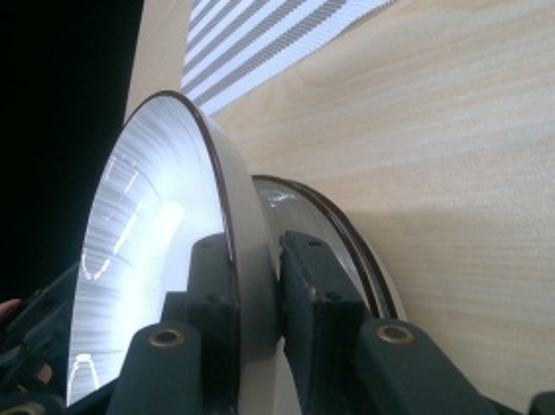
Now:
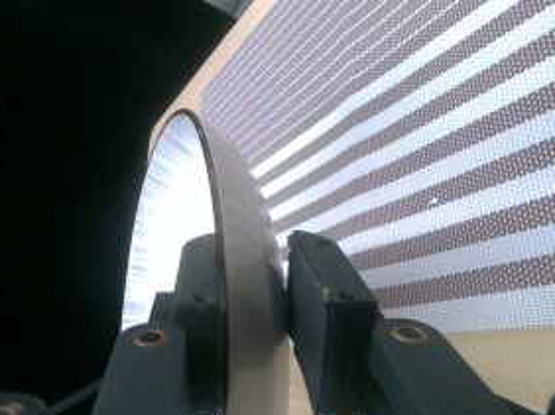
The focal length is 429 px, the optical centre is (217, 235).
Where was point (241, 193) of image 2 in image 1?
moved
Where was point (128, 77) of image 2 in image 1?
out of view
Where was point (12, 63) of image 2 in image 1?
out of view
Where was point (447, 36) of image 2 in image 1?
out of view
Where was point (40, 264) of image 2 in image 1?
[36, 118]
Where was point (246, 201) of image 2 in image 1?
moved
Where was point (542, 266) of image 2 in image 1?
out of view
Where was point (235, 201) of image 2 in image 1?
moved
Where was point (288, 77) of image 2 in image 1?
out of view
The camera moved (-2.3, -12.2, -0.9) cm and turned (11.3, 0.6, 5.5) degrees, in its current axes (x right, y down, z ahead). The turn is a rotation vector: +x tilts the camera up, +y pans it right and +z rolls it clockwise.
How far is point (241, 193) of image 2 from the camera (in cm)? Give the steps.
Match in image 1: it moved, so can't triangulate
Depth ~ 10.4 cm
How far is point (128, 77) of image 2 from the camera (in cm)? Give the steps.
Match in image 1: out of view, so can't triangulate
Depth ~ 137.2 cm
